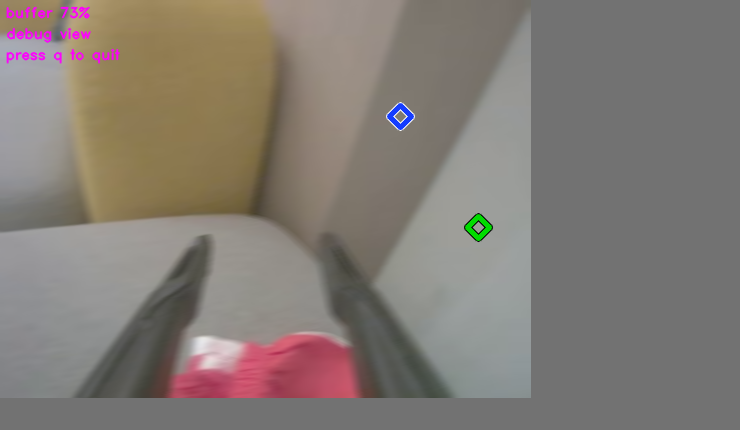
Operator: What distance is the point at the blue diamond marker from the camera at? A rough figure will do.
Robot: 392 millimetres
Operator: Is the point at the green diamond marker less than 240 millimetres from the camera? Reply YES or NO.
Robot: NO
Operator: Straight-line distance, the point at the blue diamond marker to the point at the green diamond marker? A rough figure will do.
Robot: 258 millimetres
